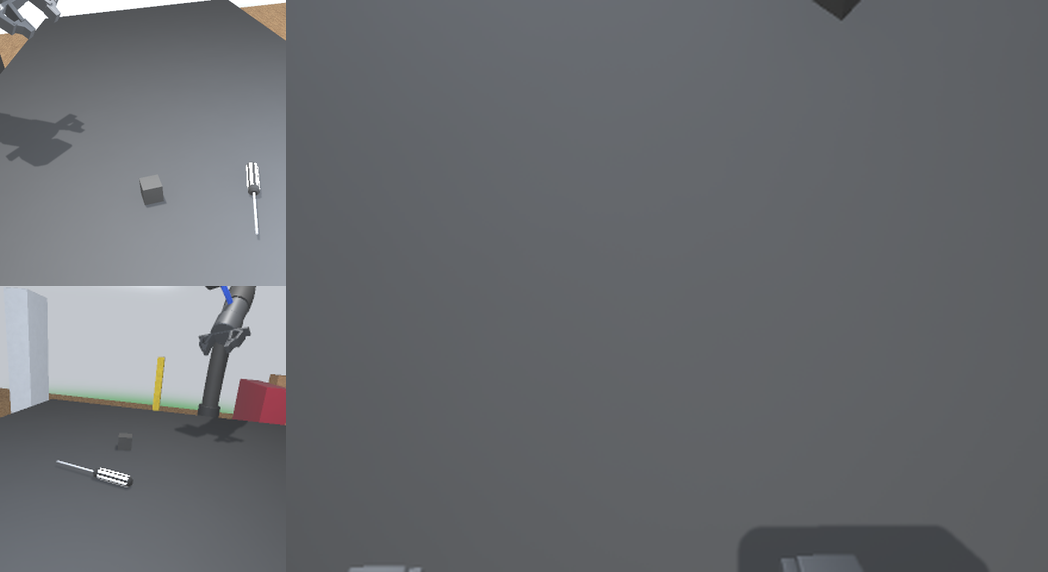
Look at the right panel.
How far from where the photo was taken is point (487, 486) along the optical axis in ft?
1.211

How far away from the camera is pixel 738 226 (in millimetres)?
382

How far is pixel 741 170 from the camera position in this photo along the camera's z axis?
38.7cm

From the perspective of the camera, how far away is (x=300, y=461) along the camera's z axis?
379 millimetres

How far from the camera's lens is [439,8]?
41.9 centimetres

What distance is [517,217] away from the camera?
393mm

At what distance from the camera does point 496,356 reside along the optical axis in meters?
0.380
